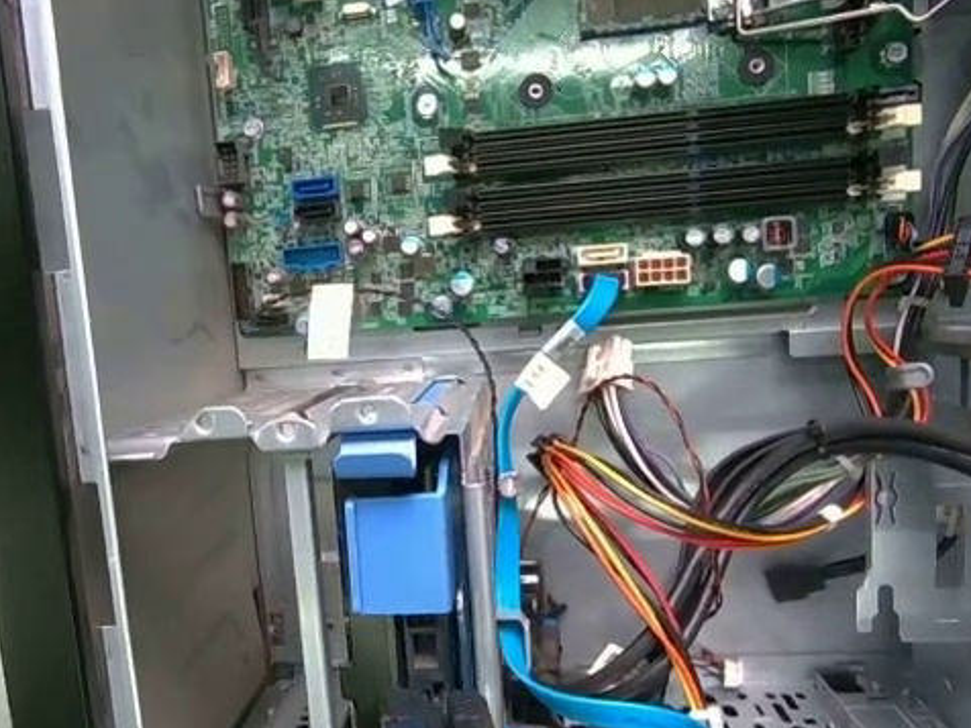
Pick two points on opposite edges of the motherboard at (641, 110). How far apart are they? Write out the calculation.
Real size ≈ 23.8 cm
Edge pixels: (217, 124), (912, 102)
Size in the image = sqrt((912 - 217)^2 + (124 - 102)^2) = 695 px
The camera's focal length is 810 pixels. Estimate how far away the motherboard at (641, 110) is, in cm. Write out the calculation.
Distance = focal length * real size / size in the image = 810 * 23.8 / 695 = 27.7 cm
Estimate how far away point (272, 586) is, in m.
0.342
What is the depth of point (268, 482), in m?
0.338
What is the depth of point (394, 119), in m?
0.296
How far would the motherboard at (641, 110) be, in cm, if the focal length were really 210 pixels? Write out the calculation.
Distance = focal length * real size / size in the image = 210 * 23.8 / 695 = 7.2 cm
